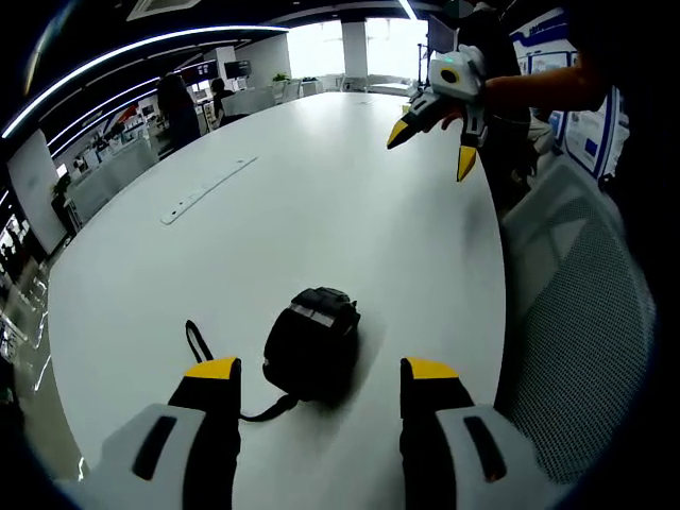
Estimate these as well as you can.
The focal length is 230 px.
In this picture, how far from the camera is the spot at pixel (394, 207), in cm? 35 cm
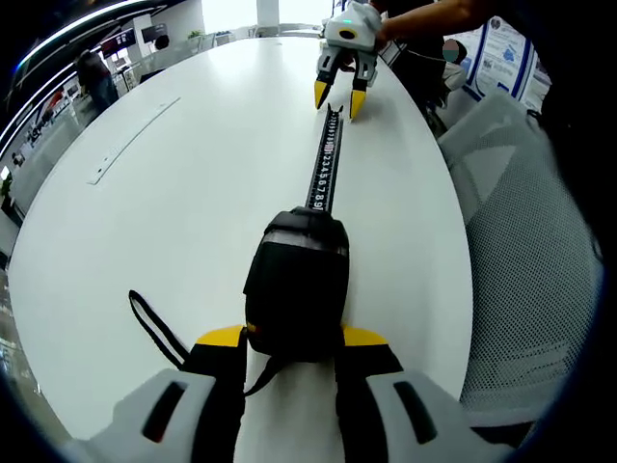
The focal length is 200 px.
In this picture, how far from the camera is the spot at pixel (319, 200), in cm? 20 cm
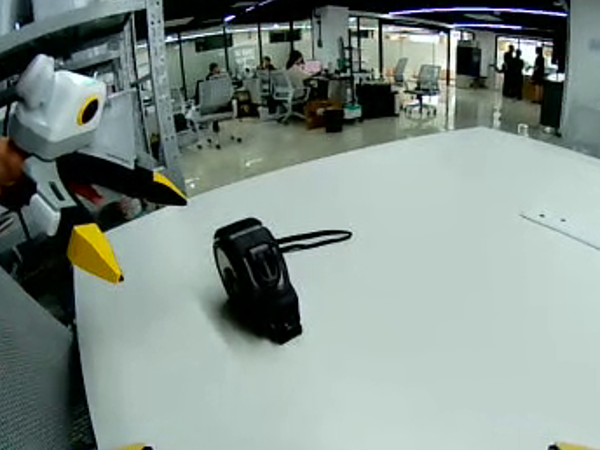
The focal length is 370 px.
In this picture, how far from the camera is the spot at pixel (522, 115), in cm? 455 cm
